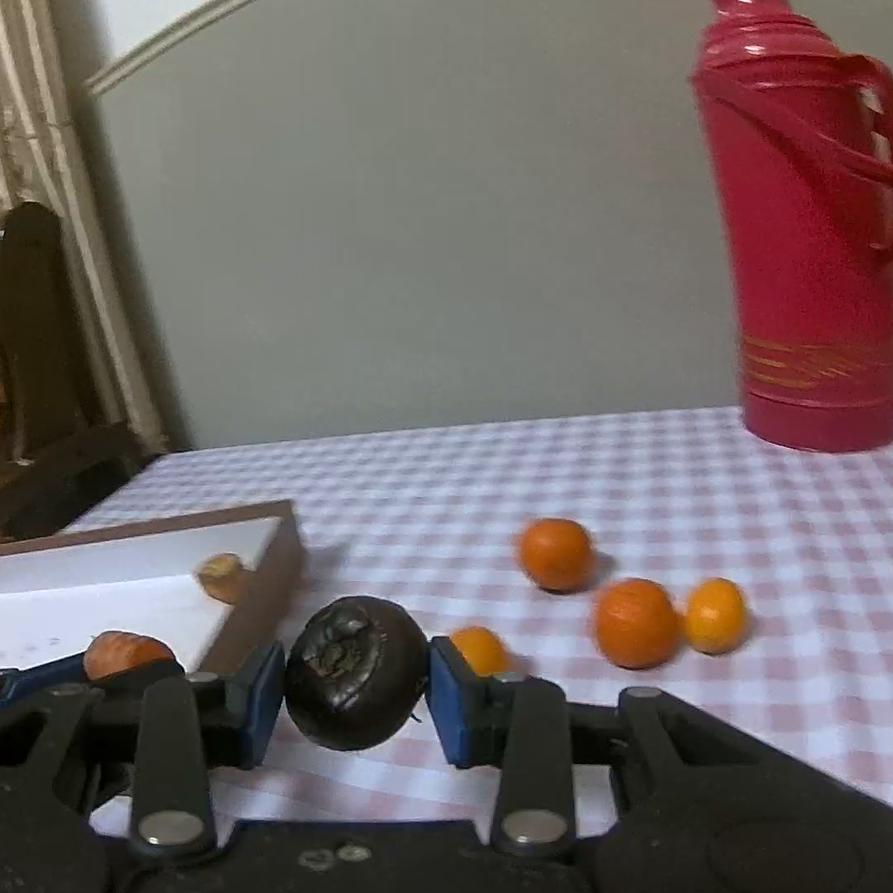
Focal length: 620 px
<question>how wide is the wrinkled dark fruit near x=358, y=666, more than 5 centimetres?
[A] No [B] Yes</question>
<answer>A</answer>
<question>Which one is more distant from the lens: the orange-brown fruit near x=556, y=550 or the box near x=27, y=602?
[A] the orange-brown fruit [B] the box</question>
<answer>B</answer>
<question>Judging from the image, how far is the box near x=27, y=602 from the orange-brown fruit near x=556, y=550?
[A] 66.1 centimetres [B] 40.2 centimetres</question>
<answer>B</answer>
